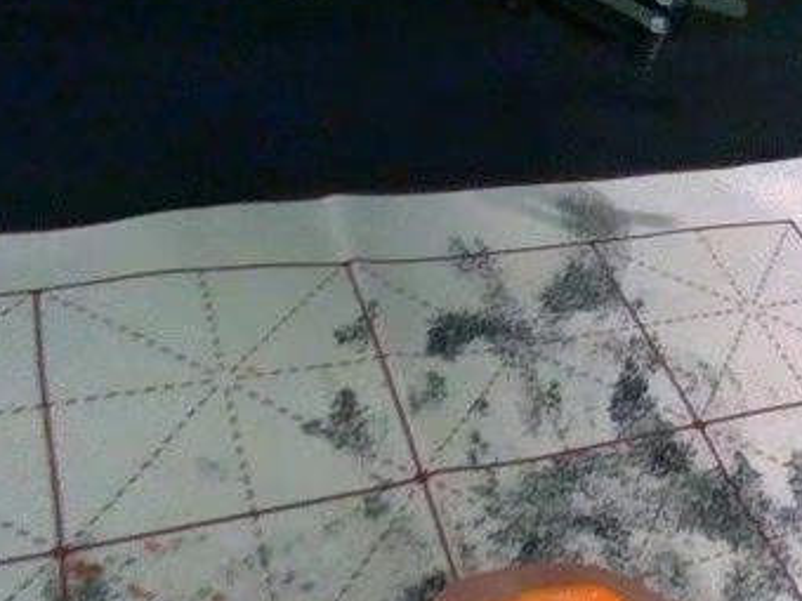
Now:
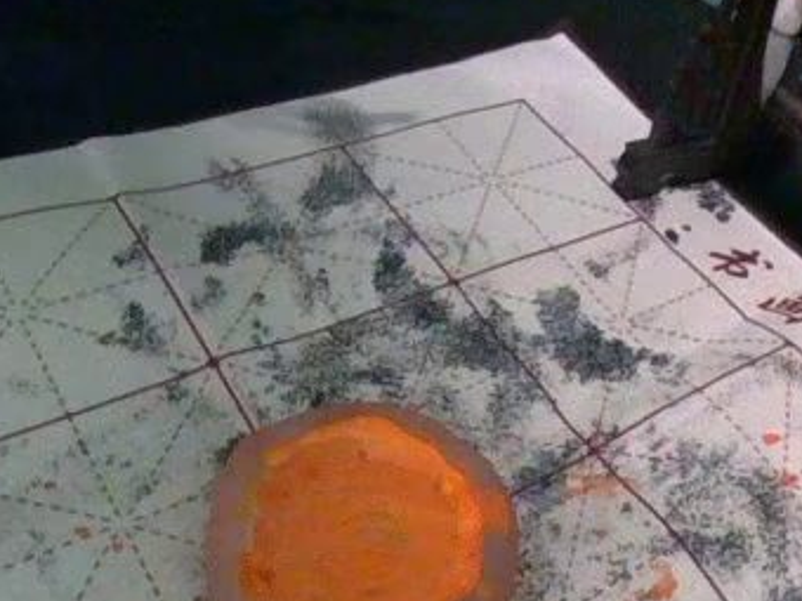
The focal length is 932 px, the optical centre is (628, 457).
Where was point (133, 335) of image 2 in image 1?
[340, 428]
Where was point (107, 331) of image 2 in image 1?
[313, 418]
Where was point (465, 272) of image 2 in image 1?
[713, 414]
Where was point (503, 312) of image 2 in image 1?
[751, 471]
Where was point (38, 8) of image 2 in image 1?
[310, 49]
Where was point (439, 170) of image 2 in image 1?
[695, 288]
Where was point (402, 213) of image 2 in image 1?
[649, 331]
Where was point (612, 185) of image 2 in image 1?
out of view
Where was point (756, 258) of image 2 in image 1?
out of view
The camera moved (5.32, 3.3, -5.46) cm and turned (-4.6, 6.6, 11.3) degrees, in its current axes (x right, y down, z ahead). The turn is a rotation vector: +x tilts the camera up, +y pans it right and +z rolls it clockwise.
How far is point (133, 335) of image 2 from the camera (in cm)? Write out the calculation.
In image 1: (340, 428)
Lens distortion: small
Without the rotation = (340, 428) rotated by (4.6, -6.6, -11.3) degrees = (209, 421)
Shift in y = 421 - 335 = 86 px
Pixels from centre = 421 - 457 = -36 px
Depth = (focal length × move down - pixels from centre × move ahead) / shift = (932 × 3.3 - (-36) × (-5.46)) / 86 = (3075.6 - 196.56) / 86 = 2879.04 / 86 = 33.5 cm
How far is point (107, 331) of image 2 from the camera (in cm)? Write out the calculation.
In image 1: (313, 418)
Lens distortion: small
Without the rotation = (313, 418) rotated by (4.6, -6.6, -11.3) degrees = (178, 416)
Shift in y = 416 - 331 = 85 px
Pixels from centre = 416 - 457 = -41 px
Depth = (focal length × move down - pixels from centre × move ahead) / shift = (932 × 3.3 - (-41) × (-5.46)) / 85 = (3075.6 - 223.86) / 85 = 2851.74 / 85 = 33.5 cm
